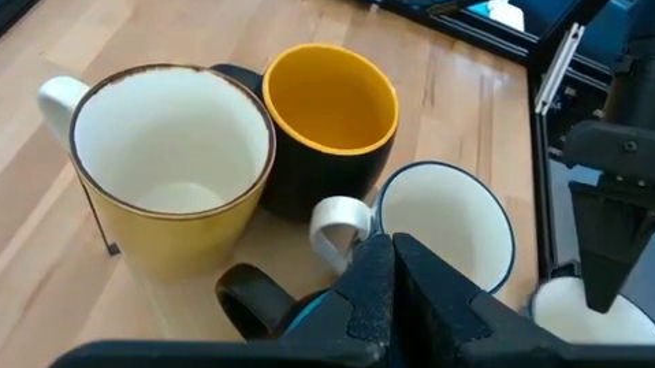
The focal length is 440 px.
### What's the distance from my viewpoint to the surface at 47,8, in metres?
Approx. 0.558 metres

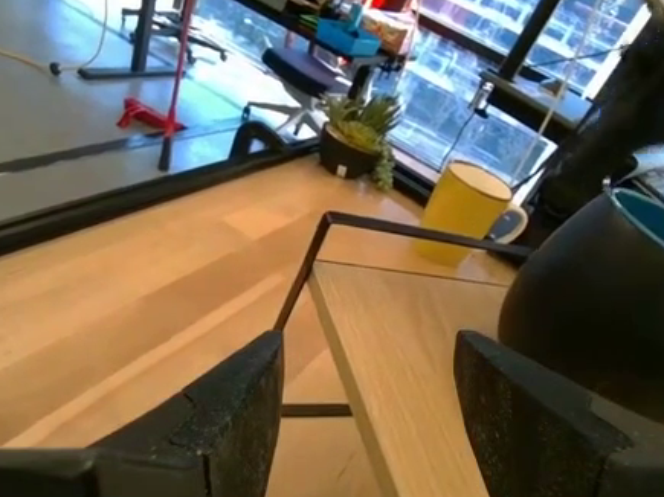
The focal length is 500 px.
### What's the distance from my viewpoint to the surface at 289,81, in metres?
Approx. 2.709 metres

